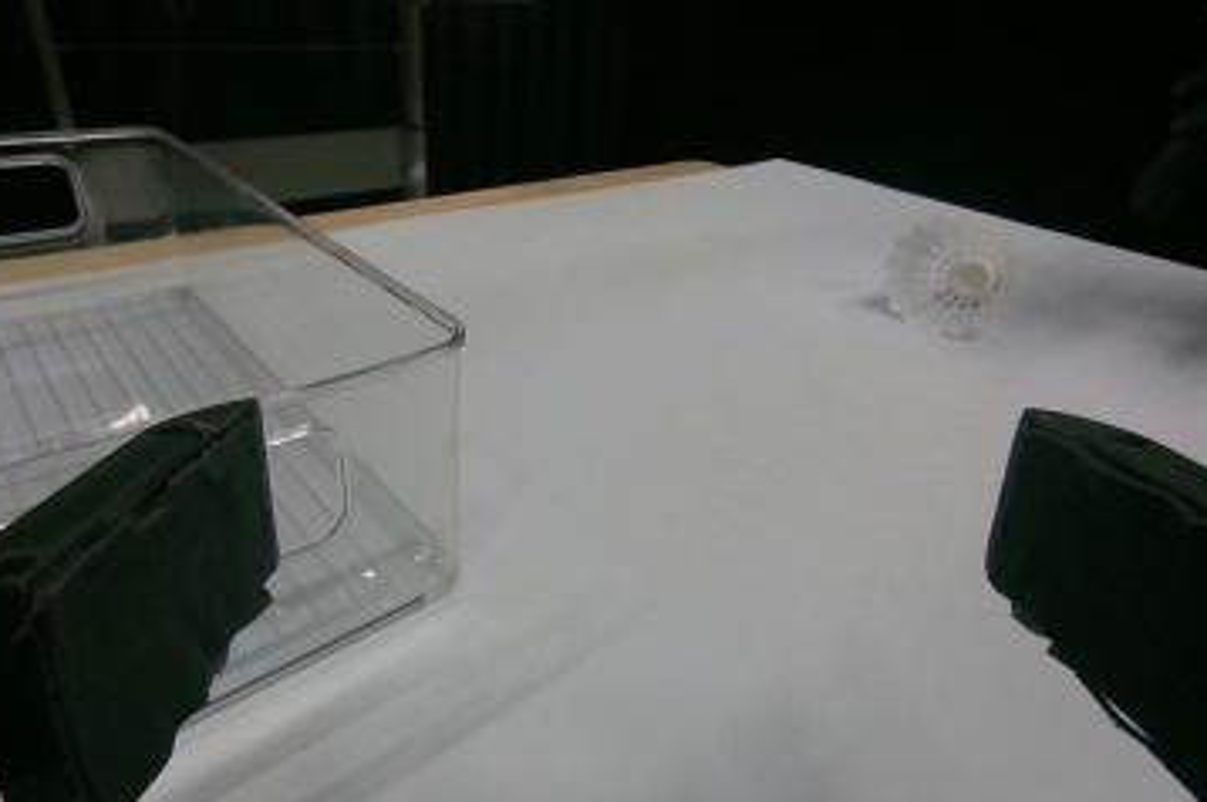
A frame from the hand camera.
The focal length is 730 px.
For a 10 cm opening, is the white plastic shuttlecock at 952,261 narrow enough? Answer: Yes.
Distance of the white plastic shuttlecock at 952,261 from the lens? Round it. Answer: About 39 cm.
